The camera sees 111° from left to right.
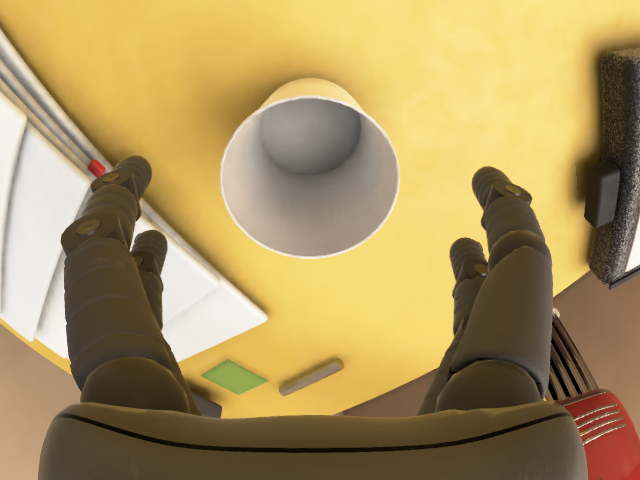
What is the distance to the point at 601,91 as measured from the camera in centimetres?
23.0

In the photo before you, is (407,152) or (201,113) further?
(407,152)

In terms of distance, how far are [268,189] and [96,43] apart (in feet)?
0.69

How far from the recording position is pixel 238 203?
0.19m

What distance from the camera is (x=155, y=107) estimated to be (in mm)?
247

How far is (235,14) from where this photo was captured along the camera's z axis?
207mm

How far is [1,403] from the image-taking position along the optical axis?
61.6 centimetres

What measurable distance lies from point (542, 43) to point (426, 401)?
308 millimetres

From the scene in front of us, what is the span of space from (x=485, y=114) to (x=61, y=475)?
32.5cm

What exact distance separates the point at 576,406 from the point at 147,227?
767 millimetres

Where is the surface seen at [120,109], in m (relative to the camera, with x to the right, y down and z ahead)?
(-0.180, -0.118, 0.244)

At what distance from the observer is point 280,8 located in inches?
8.14

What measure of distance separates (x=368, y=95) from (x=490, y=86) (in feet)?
0.36

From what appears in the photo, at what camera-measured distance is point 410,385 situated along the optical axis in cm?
179.8

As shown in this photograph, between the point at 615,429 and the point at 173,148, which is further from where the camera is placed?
the point at 615,429

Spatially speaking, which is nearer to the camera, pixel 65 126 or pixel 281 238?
pixel 281 238

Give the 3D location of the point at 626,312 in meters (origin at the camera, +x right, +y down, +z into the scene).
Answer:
(1.469, 0.347, 1.071)

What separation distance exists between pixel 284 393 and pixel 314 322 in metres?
0.16

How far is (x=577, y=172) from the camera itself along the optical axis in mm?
285

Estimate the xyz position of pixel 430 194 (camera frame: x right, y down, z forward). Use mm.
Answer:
(106, -44, 303)

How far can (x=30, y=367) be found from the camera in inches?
30.75

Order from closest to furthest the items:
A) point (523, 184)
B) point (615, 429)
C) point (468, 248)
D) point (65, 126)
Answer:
1. point (468, 248)
2. point (65, 126)
3. point (523, 184)
4. point (615, 429)

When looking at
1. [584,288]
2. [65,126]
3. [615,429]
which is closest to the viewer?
[65,126]
